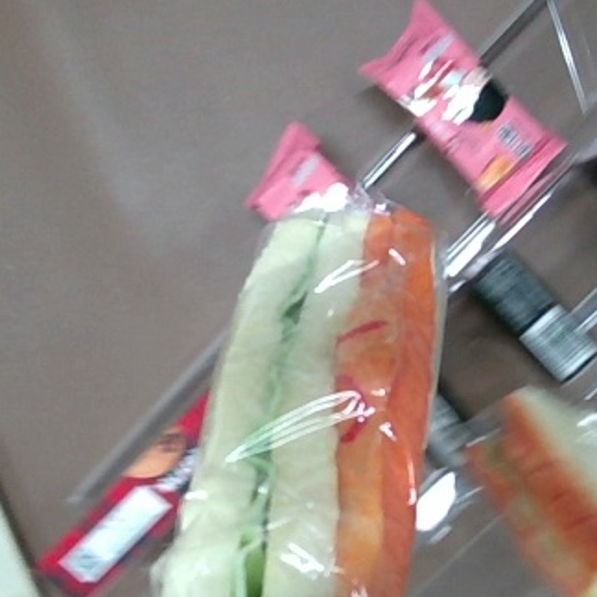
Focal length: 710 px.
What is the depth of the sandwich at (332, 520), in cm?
14.0
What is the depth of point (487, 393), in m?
0.502
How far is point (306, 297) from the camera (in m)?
0.170
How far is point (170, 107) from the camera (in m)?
0.488
